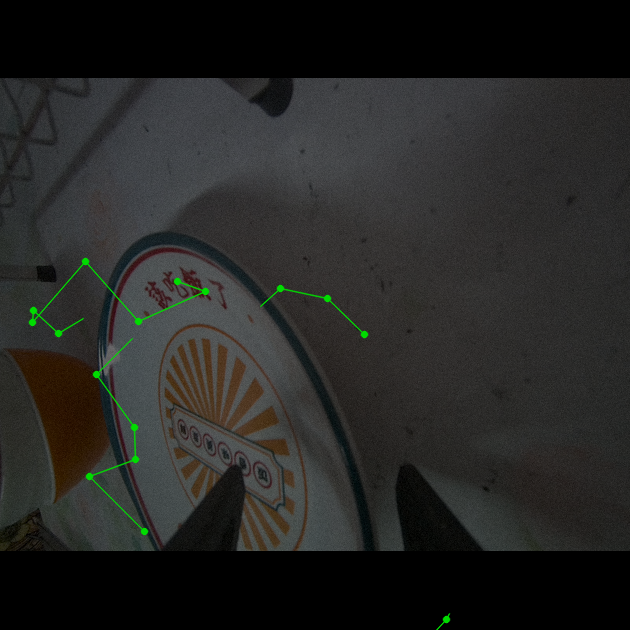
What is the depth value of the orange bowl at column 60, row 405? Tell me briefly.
18.3 centimetres or so.
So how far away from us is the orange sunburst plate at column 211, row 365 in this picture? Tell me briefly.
It's about 13.7 centimetres away.
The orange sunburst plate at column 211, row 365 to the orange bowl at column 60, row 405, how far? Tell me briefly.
Roughly 13.6 centimetres.
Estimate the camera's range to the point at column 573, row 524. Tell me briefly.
That's 7.7 centimetres.
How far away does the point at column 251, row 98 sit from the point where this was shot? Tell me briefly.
That's 10.5 centimetres.
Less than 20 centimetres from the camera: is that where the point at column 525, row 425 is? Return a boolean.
True
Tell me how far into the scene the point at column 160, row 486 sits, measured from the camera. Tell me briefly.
I'd say 18.2 centimetres.
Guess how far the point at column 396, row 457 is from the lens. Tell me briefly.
Somewhere near 10.4 centimetres.
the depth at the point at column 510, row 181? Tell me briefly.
About 7.7 centimetres.
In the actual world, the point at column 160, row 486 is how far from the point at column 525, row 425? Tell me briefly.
Straight line: 21.8 centimetres.
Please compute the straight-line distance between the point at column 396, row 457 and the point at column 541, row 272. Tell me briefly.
Approximately 7.8 centimetres.
